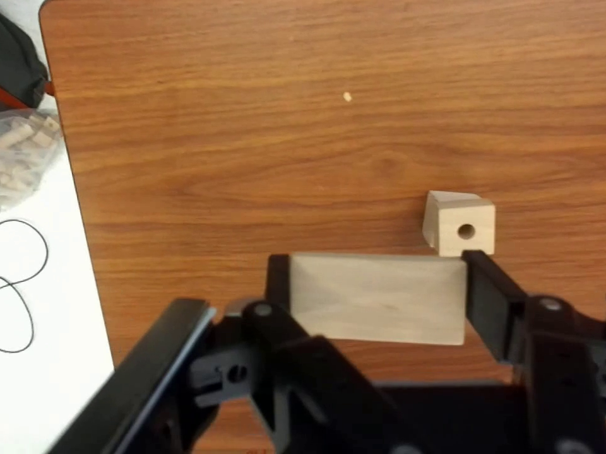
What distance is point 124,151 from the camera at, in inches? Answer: 12.2 in.
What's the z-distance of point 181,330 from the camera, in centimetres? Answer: 11.0 cm.
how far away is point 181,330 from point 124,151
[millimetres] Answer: 233 mm.
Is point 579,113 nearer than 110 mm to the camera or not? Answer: No.
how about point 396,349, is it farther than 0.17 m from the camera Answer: Yes.
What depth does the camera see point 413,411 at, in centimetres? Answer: 8.8 cm.
